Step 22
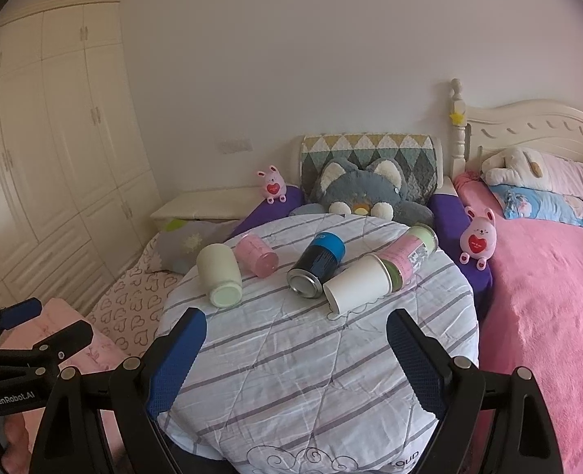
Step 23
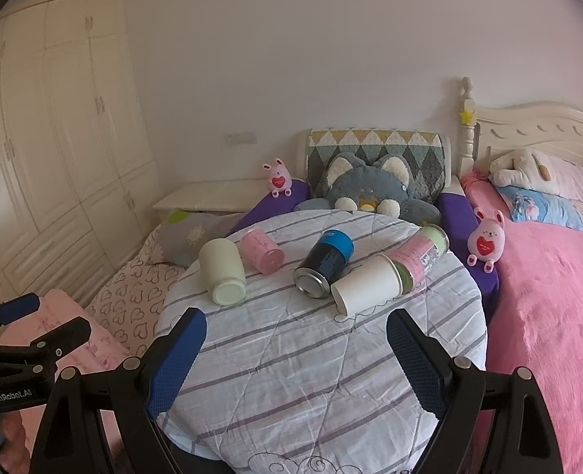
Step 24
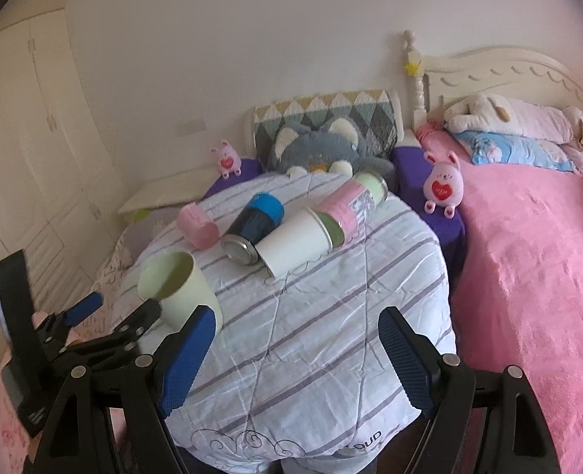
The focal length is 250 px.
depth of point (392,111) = 96 cm
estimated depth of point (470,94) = 86 cm
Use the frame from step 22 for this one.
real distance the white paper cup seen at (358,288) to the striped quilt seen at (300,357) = 13 cm
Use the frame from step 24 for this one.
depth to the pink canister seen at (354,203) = 35 cm
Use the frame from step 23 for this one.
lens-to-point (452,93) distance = 90 cm
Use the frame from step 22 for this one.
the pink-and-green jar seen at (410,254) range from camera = 37 cm
